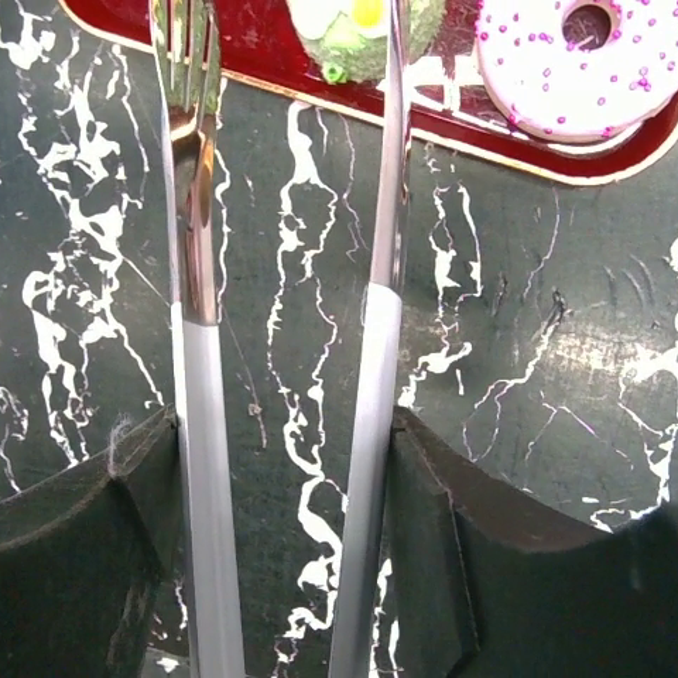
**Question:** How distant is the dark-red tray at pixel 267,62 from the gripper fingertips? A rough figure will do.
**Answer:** 156 mm

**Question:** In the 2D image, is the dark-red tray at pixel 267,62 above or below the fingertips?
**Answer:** above

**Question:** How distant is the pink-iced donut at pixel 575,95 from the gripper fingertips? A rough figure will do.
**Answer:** 134 mm

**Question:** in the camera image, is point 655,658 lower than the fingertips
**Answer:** yes

